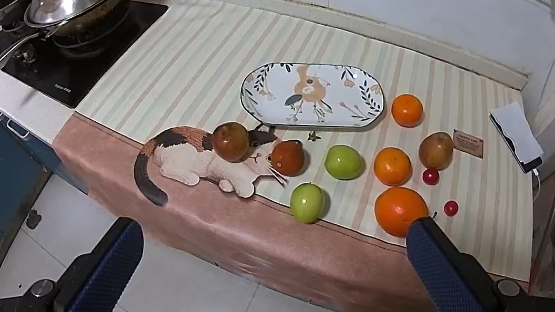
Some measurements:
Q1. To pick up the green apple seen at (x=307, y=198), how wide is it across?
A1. 5.1 cm.

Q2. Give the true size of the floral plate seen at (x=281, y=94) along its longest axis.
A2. 27.7 cm.

